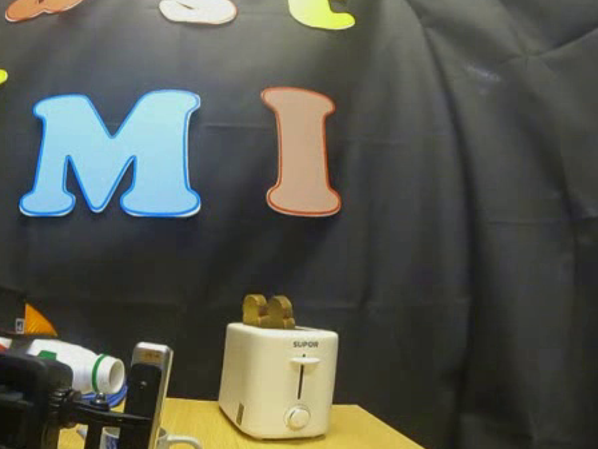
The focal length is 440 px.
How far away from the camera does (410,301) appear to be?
822mm

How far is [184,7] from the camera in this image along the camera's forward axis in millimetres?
908

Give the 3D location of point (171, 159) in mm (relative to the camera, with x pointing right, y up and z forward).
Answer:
(-233, 142, 774)

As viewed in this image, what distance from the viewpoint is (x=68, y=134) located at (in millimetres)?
735

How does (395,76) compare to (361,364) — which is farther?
(395,76)

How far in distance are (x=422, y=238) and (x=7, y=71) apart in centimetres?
98.0

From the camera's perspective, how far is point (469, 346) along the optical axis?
0.807m

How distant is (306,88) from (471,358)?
703 millimetres

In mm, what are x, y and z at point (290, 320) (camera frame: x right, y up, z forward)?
(-9, -155, 613)

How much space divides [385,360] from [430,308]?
0.147 metres

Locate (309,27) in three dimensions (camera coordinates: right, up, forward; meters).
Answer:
(0.078, 0.543, 0.959)

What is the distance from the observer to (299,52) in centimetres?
92.6

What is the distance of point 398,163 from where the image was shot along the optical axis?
897 millimetres

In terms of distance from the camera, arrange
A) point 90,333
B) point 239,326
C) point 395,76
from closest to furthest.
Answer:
point 239,326
point 90,333
point 395,76

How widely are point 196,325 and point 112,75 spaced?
2.007ft

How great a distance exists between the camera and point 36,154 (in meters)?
0.707

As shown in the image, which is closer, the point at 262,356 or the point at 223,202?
the point at 262,356

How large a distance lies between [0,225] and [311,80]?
74.1cm

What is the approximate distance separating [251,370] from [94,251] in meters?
0.396

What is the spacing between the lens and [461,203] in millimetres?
900

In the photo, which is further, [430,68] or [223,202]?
[430,68]

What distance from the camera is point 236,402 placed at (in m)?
0.536

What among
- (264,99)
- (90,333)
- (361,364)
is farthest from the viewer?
(264,99)
